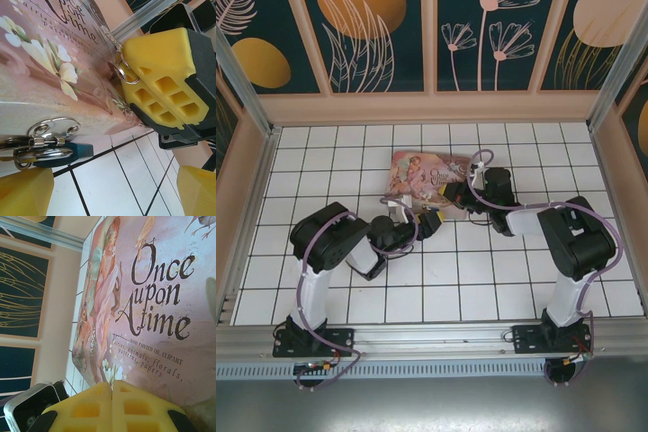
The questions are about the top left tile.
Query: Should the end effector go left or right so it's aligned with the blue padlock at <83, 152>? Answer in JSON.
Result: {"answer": "left"}
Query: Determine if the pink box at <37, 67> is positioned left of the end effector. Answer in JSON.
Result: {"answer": true}
